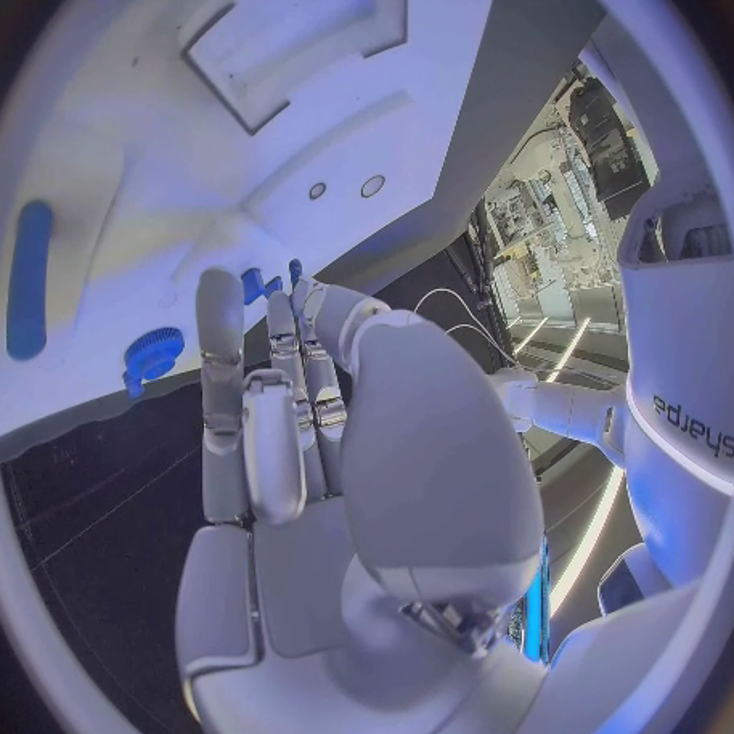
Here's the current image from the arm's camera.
Work out whether point (277,285) or point (400,122) is the more distant one.
point (277,285)
Need to know if point (190,291) is further from the camera than point (402,260). Return a boolean.
false
I want the one farther from the camera, point (463,143) or point (283,151).
point (463,143)
What distance is point (400,203) from the camera at? In millimeters, please.
212 mm
From point (277,285), how far is point (283,151)? In millimeters, please.
122 mm
